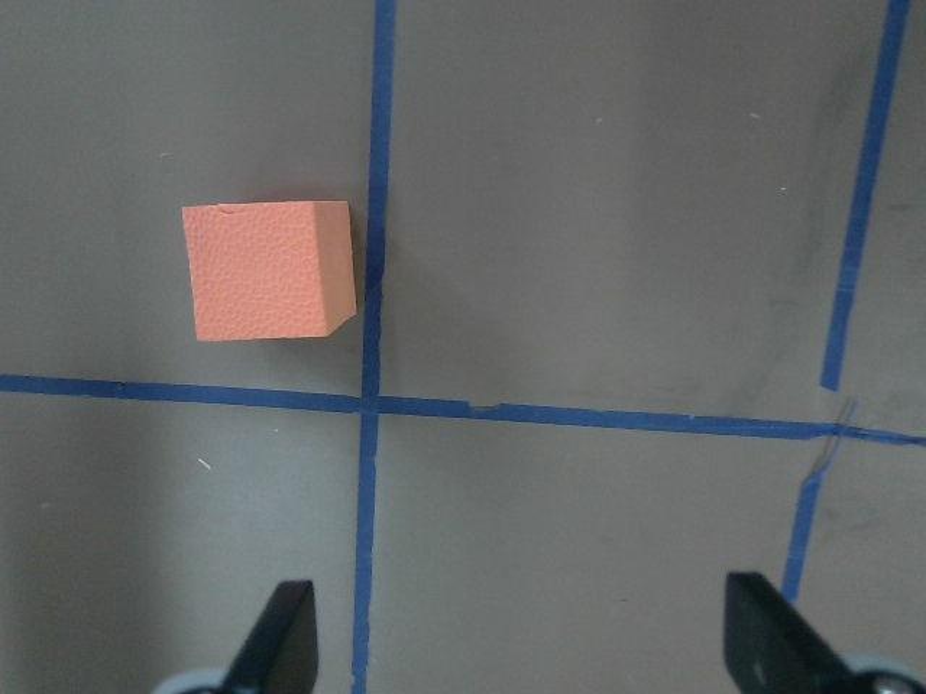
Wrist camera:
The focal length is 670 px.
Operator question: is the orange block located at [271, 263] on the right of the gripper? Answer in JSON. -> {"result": false}
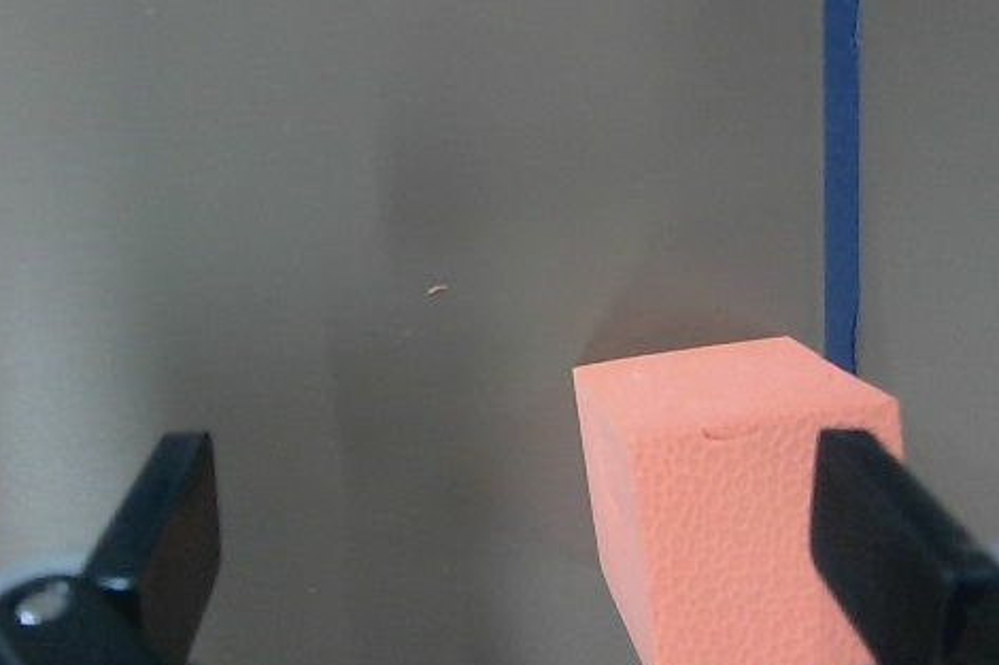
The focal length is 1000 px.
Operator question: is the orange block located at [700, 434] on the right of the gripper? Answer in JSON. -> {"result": true}
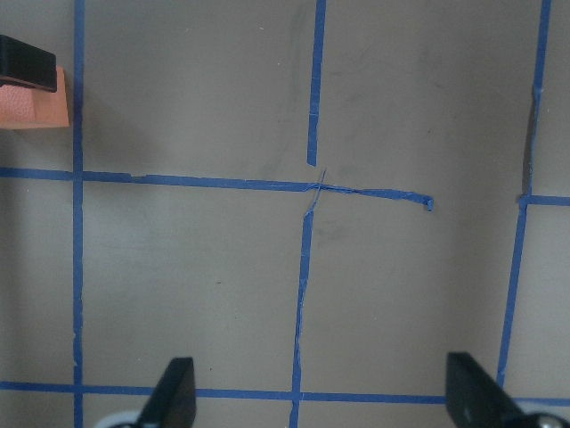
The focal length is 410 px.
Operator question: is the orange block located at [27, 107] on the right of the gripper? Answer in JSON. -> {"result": false}
